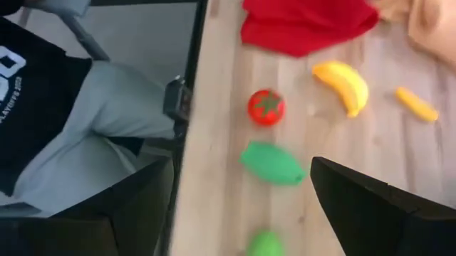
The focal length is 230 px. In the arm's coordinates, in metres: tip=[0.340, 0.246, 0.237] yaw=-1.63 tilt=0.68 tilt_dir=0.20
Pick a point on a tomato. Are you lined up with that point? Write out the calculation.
Tomato: at (266, 104)
Spot straight below the gripper: (268, 187)
Offset right in the picture ≈ 0.005 m
Offset up in the picture ≈ 0.112 m
Picture right, in the arm's axes = (cos(yaw), sin(yaw)) = (cos(-1.63), sin(-1.63)) = (-0.059, -0.998)
Picture up, in the arm's axes = (-sin(yaw), cos(yaw)) = (0.998, -0.059)
Move = offset right * picture right + offset up * picture up = 0.005 * (-0.059, -0.998) + 0.112 * (0.998, -0.059) = (0.111, -0.012) m
New position = tip + move = (0.340, 0.246) + (0.111, -0.012) = (0.451, 0.234) m
Distance to move = sqrt(0.111^2 + (-0.012)^2) = 0.112 m
Lined up (within 0.02 m)? 0.112 >= 0.02, so no
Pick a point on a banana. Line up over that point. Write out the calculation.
Banana: at (333, 71)
Spot straight below the gripper: (268, 187)
Offset right in the picture ≈ 0.104 m
Offset up in the picture ≈ 0.165 m
Picture right, in the arm's axes = (cos(yaw), sin(yaw)) = (cos(-1.63), sin(-1.63)) = (-0.059, -0.998)
Picture up, in the arm's axes = (-sin(yaw), cos(yaw)) = (0.998, -0.059)
Move = offset right * picture right + offset up * picture up = 0.104 * (-0.059, -0.998) + 0.165 * (0.998, -0.059) = (0.159, -0.114) m
New position = tip + move = (0.340, 0.246) + (0.159, -0.114) = (0.499, 0.132) m
Distance to move = sqrt(0.159^2 + (-0.114)^2) = 0.196 m
Lined up to begin with (within 0.02 m)? 0.196 >= 0.02, so no
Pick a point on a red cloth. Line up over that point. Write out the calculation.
Red cloth: at (293, 27)
Spot straight below the gripper: (268, 187)
Offset right in the picture ≈ 0.057 m
Offset up in the picture ≈ 0.265 m
Picture right, in the arm's axes = (cos(yaw), sin(yaw)) = (cos(-1.63), sin(-1.63)) = (-0.059, -0.998)
Picture up, in the arm's axes = (-sin(yaw), cos(yaw)) = (0.998, -0.059)
Move = offset right * picture right + offset up * picture up = 0.057 * (-0.059, -0.998) + 0.265 * (0.998, -0.059) = (0.261, -0.073) m
New position = tip + move = (0.340, 0.246) + (0.261, -0.073) = (0.601, 0.173) m
Distance to move = sqrt(0.261^2 + (-0.073)^2) = 0.271 m
Lined up to begin with (within 0.02 m)? 0.271 >= 0.02, so no
